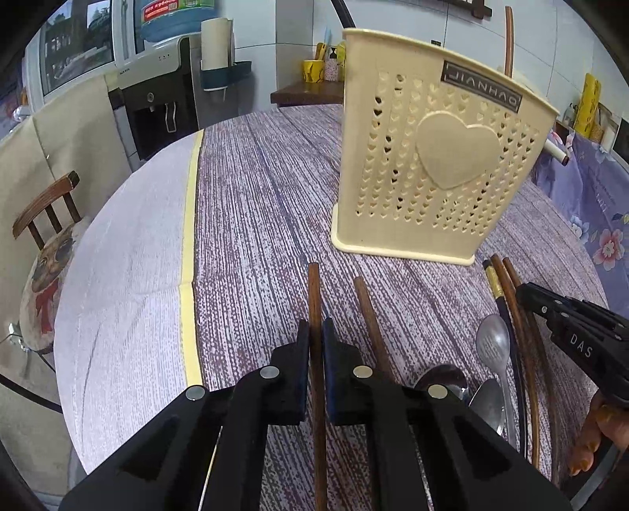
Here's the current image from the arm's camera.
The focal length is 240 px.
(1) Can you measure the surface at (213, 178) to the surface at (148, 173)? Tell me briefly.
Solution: ~12.6 cm
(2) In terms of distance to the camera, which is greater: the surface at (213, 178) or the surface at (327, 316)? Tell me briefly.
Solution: The surface at (213, 178).
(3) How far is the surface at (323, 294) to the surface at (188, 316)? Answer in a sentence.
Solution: I'd say 9.4 cm.
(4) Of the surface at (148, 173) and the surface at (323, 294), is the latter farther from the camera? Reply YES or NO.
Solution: NO
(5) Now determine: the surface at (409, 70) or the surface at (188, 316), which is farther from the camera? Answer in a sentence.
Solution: The surface at (188, 316), it's more distant.
